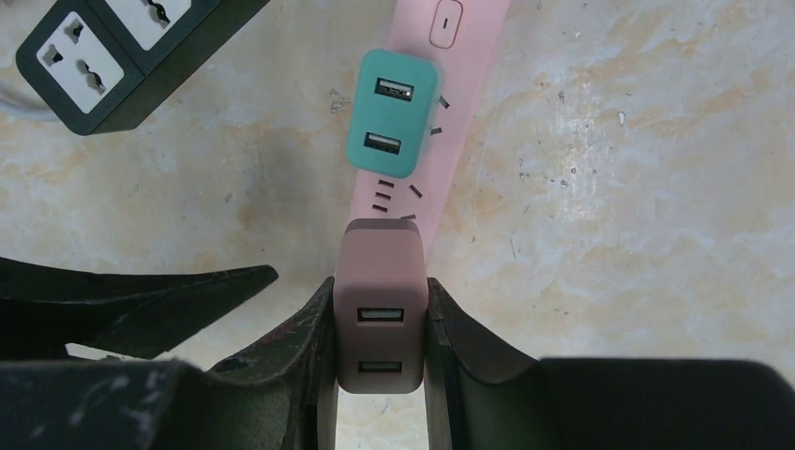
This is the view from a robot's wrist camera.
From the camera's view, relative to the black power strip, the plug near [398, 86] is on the right.
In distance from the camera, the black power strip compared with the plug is farther.
